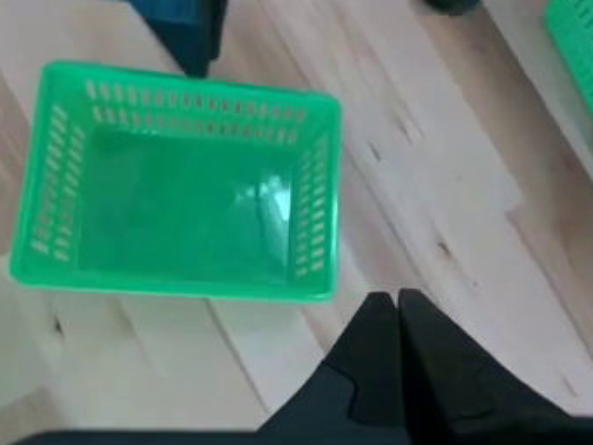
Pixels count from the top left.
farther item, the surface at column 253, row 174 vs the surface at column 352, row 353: The surface at column 253, row 174
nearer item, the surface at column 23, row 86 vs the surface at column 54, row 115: The surface at column 54, row 115
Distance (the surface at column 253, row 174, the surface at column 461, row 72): 16.9 centimetres
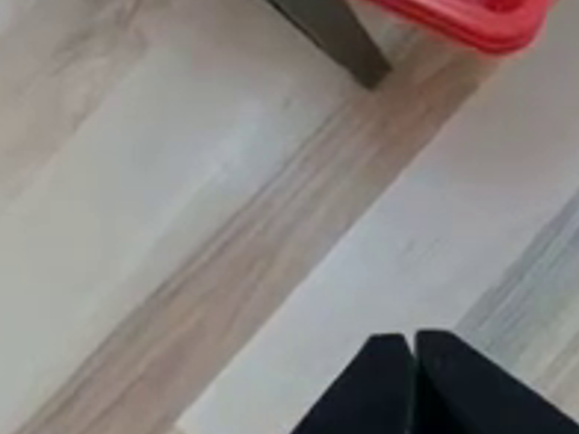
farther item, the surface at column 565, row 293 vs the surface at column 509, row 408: The surface at column 565, row 293
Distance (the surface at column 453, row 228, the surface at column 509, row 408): 21.4 centimetres
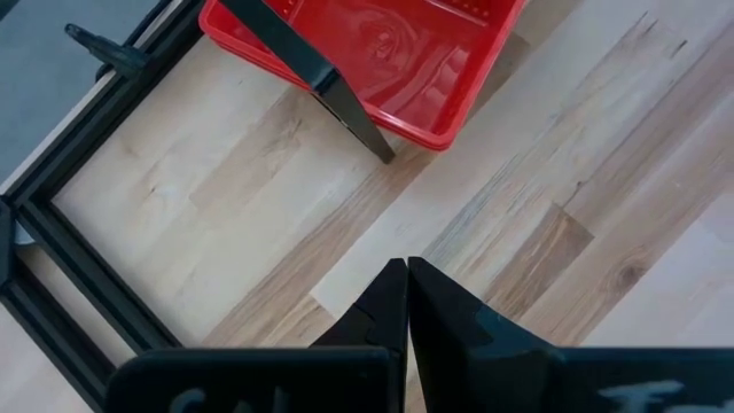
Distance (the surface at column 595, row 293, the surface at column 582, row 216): 5.9 centimetres
